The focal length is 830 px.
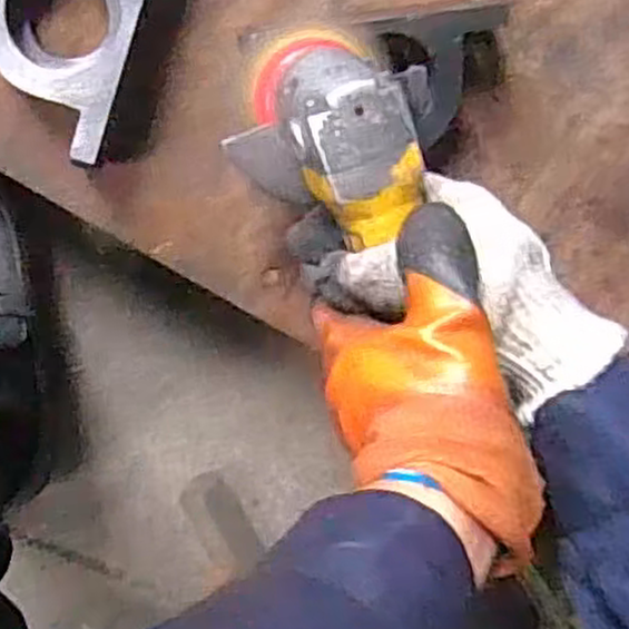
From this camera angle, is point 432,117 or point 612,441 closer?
point 612,441

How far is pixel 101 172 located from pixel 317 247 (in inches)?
5.82

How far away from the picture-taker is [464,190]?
408mm

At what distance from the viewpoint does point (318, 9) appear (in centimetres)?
48.5

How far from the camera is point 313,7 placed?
19.05 inches

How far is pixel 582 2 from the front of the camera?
0.532 metres

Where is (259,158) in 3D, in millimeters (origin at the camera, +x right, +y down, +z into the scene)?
(-29, -81, 424)

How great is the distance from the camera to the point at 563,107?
1.793 ft

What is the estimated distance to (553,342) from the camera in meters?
0.375

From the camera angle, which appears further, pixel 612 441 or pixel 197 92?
pixel 197 92

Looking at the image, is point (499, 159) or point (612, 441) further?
point (499, 159)

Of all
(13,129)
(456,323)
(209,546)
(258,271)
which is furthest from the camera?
(209,546)

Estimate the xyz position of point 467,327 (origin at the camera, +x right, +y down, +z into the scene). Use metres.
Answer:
(0.058, 0.004, 0.340)

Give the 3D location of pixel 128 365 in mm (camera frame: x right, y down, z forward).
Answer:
(-142, 38, 624)

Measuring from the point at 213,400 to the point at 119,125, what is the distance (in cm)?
25.7

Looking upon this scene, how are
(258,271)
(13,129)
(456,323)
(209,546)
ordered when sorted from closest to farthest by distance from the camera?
(456,323) < (13,129) < (258,271) < (209,546)

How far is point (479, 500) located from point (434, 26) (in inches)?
12.07

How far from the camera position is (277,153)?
1.386 feet

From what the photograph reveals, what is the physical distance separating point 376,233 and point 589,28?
0.255 m

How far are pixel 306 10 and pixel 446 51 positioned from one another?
3.68 inches

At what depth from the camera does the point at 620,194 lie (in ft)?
1.875

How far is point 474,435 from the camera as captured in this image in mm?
331

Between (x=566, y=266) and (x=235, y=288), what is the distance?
8.70 inches
